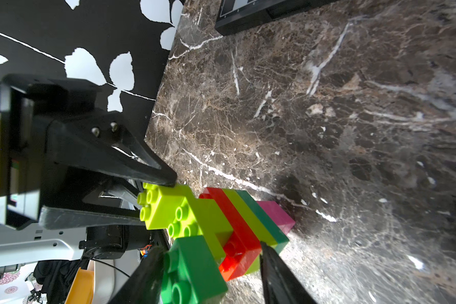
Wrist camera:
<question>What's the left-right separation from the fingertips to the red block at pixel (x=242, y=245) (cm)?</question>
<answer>right 2.1 centimetres</answer>
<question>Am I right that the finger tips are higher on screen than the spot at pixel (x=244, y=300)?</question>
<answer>yes</answer>
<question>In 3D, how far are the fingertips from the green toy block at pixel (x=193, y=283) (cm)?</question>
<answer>1.9 centimetres</answer>
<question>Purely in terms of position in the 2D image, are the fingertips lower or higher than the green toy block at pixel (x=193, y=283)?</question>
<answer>higher</answer>
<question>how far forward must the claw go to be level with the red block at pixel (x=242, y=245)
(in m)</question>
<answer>0.017 metres</answer>
